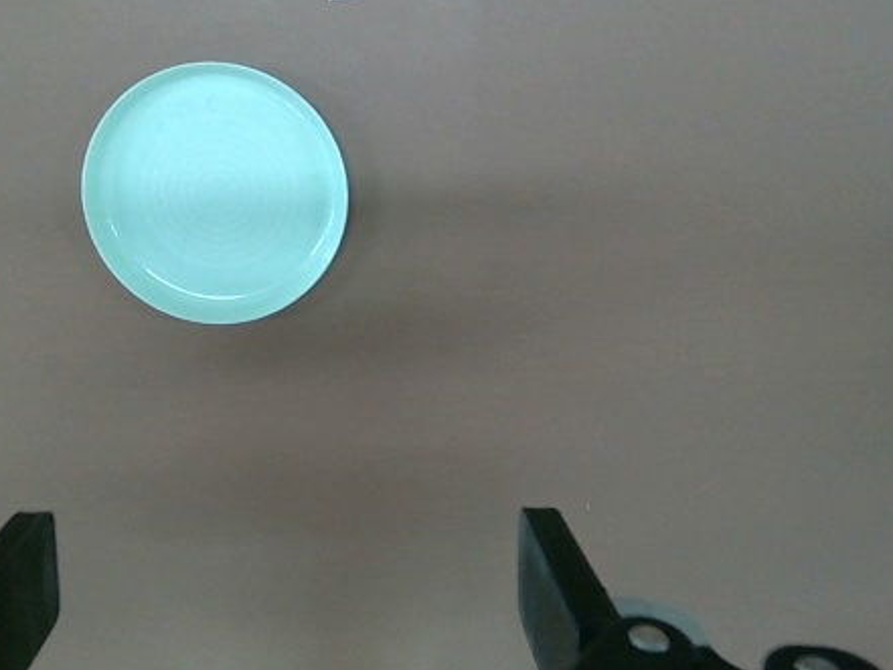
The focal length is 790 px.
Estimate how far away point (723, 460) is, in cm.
60.1
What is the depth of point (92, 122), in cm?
55.0
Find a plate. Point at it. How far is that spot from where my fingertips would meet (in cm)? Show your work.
Where the fingertips would meet: at (289, 528), depth ≈ 16.4 cm
Plate: at (213, 177), depth ≈ 55.6 cm
Ahead = object depth - fingertip depth = 55.6 - 16.4 = 39.2 cm
Right of the fingertips ≈ -7.8 cm
Down from the fingertips ≈ -10.1 cm
Total distance = √(ahead² + right² + down²) = √(39.2² + (-7.8)² + (-10.1)²) = 41.2 cm
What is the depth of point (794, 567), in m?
0.622
